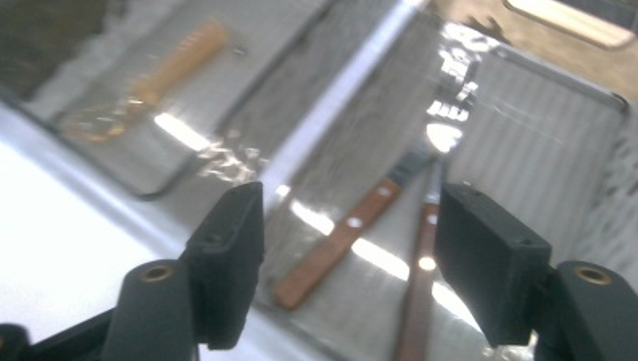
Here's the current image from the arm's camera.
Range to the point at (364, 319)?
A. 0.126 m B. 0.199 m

B

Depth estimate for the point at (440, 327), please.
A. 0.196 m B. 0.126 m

A

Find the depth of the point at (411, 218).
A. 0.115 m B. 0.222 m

B

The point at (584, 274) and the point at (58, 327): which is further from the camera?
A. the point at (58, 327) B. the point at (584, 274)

A

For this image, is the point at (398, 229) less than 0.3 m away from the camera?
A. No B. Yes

B

